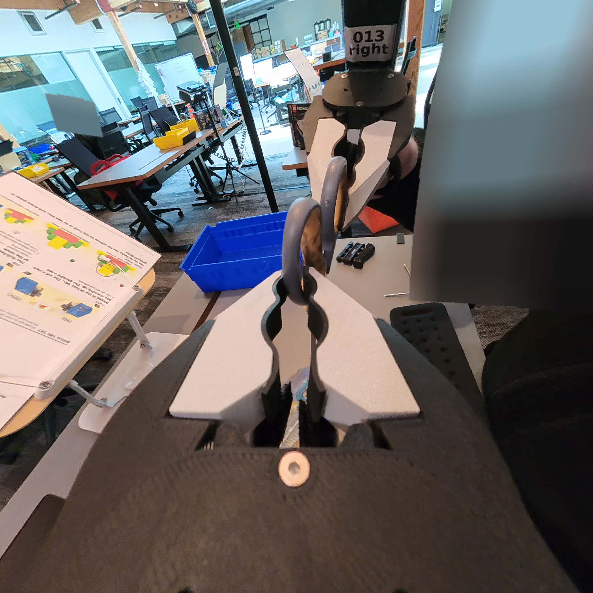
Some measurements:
(1) What's the distance to the tilted stand at <57, 272> from the camera position?
A. 2 inches B. 4 inches C. 8 inches D. 17 inches
Solution: D
(2) What's the distance to the surface at <188, 115> from the camera position?
A. 123 inches B. 74 inches
Solution: A
(3) What's the distance to the surface at <135, 293> from the camera position?
A. 18 inches B. 47 inches C. 29 inches D. 76 inches
Solution: A
(4) What's the distance to the surface at <530, 503> from the camera position?
A. 16 inches B. 7 inches C. 10 inches
Solution: C
(5) What's the distance to the surface at <214, 150> from the camera position?
A. 119 inches B. 184 inches
Solution: A
(6) What's the distance to the surface at <399, 111> from the camera position?
A. 4 inches B. 8 inches C. 2 inches D. 15 inches
Solution: B
(7) which of the surface at <237, 417> and the surface at <141, 354> does the camera see from farther away
A. the surface at <237, 417> B. the surface at <141, 354>
Solution: B
(8) Report the point-to-point distance between the tilted stand at <57, 272> and the surface at <214, 150>.
A. 59 inches B. 125 inches
Solution: B
